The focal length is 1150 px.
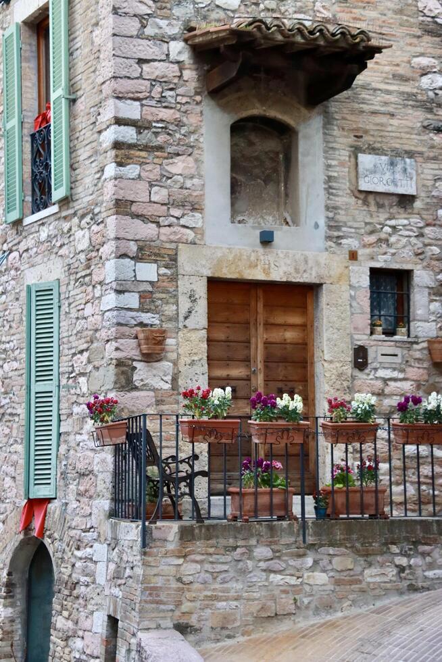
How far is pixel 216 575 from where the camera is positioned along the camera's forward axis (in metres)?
9.14

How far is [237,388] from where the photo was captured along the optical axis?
1129 cm

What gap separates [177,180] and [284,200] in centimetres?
132

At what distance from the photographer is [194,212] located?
11016 millimetres

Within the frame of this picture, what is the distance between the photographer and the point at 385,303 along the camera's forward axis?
11.8 m

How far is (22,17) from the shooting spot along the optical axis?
501 inches

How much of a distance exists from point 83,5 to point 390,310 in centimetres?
439

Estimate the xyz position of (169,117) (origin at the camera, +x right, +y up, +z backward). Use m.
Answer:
(-0.49, 2.05, -10.99)

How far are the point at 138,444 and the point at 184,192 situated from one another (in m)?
2.64

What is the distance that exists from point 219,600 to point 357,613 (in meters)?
1.20

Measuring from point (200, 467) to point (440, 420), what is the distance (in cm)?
226

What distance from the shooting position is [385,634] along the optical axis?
29.1 feet

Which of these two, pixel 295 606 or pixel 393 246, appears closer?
pixel 295 606

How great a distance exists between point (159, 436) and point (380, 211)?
3541mm

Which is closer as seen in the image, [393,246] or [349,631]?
[349,631]

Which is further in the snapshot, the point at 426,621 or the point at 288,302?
the point at 288,302

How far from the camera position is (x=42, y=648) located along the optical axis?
1233 centimetres

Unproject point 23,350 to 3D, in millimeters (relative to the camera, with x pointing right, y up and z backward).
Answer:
(-2124, -215, -12391)

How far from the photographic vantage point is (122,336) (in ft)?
34.9

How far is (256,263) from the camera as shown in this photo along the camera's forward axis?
11.2 m

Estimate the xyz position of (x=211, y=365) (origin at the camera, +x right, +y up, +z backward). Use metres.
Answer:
(-0.10, -0.33, -11.22)
